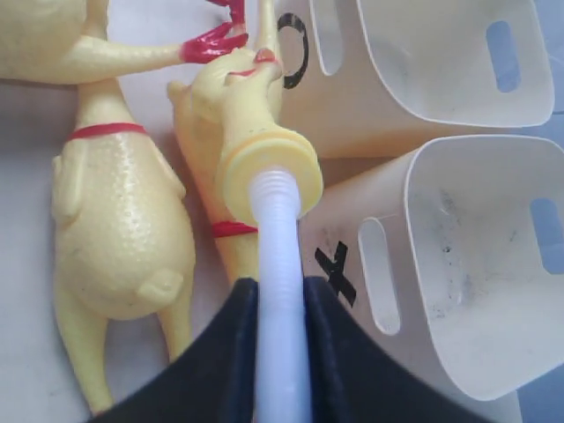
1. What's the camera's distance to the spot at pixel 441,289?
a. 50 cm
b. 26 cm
a
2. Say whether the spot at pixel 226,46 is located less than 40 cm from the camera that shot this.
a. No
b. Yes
b
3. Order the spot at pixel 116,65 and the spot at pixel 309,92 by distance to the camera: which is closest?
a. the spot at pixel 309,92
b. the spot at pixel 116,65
b
